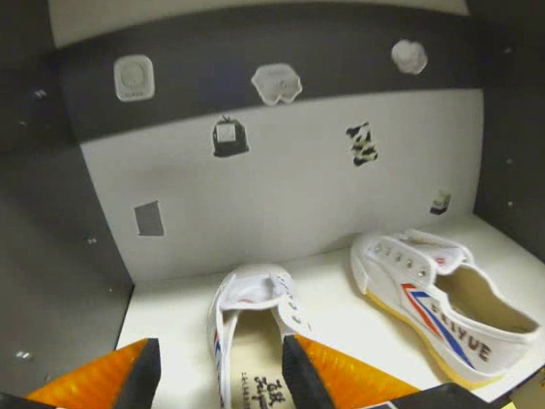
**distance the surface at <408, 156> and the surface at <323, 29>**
0.184 meters

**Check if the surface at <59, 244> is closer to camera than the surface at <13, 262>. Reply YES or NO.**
NO

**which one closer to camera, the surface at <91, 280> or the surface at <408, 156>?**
the surface at <91, 280>

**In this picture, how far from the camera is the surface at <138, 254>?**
0.316 meters

